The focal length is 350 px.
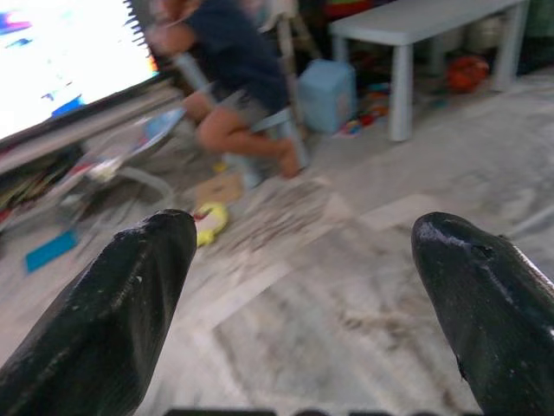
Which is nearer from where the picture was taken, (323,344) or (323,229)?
(323,344)

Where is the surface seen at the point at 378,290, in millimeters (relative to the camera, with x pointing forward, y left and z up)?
(999, -279, -239)

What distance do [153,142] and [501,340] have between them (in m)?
1.346

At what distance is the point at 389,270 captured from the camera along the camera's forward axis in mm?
1040

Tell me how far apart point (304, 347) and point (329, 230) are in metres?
0.427

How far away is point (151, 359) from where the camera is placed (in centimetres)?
7.4

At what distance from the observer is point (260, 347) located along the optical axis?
94.2 cm

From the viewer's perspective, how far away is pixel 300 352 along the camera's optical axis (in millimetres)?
910

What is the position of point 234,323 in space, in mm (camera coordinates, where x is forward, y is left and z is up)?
(1011, 132, -336)

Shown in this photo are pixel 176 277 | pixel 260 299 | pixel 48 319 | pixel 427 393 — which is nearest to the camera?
pixel 48 319

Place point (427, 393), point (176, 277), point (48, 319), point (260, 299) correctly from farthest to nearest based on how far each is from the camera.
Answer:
point (260, 299), point (427, 393), point (176, 277), point (48, 319)

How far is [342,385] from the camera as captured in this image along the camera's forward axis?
2.737 ft

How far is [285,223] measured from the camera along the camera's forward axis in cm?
129.3

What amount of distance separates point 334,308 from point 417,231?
930 millimetres

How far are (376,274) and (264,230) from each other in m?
0.432

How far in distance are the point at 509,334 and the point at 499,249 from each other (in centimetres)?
1.8

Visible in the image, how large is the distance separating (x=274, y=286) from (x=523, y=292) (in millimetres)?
1047

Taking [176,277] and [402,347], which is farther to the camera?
[402,347]

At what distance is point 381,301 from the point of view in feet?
3.190

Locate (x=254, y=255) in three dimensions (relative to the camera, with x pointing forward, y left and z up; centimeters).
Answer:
(119.8, 8.6, -16.5)

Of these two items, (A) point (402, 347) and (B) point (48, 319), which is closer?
(B) point (48, 319)

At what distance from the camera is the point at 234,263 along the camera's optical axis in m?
1.188

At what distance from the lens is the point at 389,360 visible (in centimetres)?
85.4
